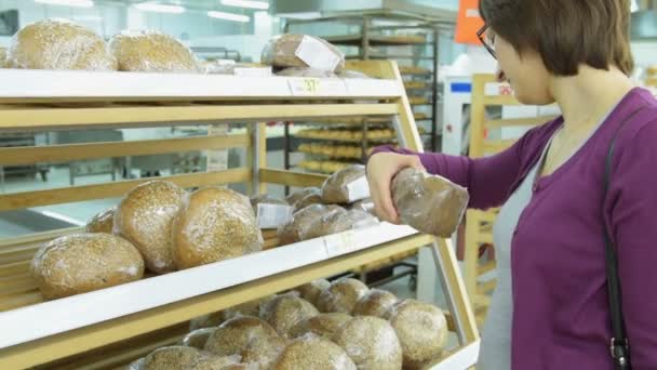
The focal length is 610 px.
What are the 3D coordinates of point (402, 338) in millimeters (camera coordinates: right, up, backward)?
(208, -429, -1712)

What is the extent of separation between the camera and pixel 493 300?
1298 millimetres

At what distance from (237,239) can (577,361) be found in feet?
2.36

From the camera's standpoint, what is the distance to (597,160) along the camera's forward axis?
101 cm

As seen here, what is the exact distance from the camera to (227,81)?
4.04ft

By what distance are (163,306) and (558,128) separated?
2.97 feet

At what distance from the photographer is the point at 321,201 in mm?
1843

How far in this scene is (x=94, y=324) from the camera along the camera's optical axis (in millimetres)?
1027

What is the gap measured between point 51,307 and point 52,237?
0.86 m

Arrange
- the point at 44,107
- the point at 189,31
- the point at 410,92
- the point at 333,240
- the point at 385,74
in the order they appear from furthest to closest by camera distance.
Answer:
the point at 189,31, the point at 410,92, the point at 385,74, the point at 333,240, the point at 44,107

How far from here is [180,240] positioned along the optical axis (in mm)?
1277

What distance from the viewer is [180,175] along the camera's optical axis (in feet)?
6.93

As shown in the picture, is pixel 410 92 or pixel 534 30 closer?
pixel 534 30

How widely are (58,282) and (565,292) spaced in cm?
91

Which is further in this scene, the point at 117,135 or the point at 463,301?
the point at 117,135

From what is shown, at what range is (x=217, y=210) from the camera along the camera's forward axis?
1.34 metres

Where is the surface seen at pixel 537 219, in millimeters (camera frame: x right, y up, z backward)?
(363, -59, -1060)

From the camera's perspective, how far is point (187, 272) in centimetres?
114

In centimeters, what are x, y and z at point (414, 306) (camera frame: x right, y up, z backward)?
(25, -36, -179)

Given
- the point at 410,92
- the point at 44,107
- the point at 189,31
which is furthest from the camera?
the point at 189,31

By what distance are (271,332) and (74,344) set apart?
69 cm

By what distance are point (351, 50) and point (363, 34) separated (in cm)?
524
